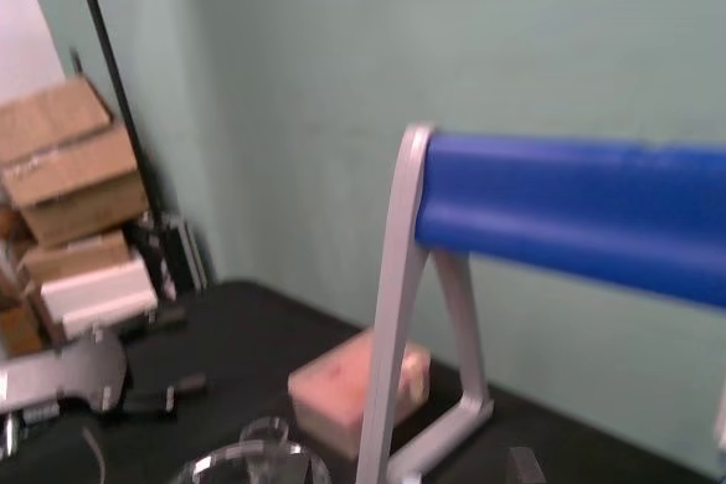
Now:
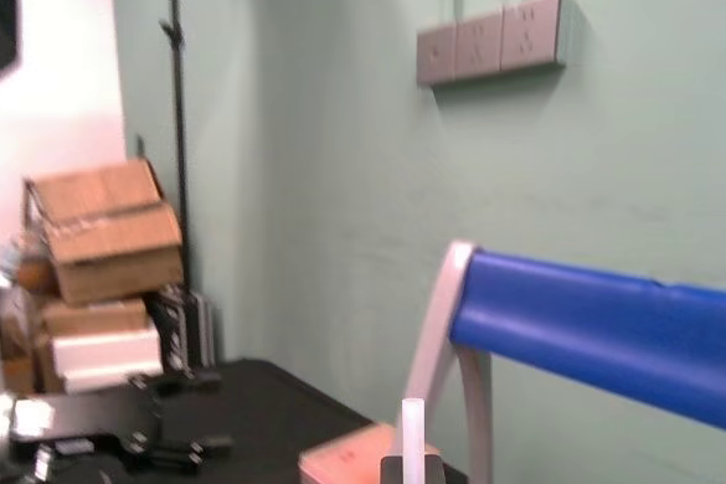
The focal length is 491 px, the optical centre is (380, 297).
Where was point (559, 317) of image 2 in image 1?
[532, 204]
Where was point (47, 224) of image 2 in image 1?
out of view
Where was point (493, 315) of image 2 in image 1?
[459, 211]
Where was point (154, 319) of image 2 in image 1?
[139, 249]
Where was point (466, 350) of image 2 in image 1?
[437, 249]
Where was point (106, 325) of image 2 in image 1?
[88, 264]
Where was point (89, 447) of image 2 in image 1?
[56, 411]
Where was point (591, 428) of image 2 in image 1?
[586, 303]
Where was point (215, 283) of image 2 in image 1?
[190, 203]
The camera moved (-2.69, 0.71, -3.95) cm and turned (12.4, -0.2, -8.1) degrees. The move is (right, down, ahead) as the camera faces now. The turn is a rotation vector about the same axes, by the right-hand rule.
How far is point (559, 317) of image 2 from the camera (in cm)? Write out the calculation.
Match in image 1: (532, 204)
Lens distortion: small
Corrected for the turn = (532, 204) rotated by (-12.4, 0.2, 8.1) degrees = (536, 333)
Shift in x = 536 − 559 = -23 px
Pixels from centre = 536 − 380 = 156 px
Depth = (focal length × move right − pixels from centre × move ahead) ÷ shift = (491 × (-2.69) − 156 × (-3.95)) ÷ (-23) = (-1320.79 − (-616.2)) ÷ (-23) = -704.59 ÷ (-23) = 30.6 cm
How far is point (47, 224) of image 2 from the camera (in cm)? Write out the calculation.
Match in image 1: out of view, so can't triangulate
Depth by eye ≈ 151.9 cm
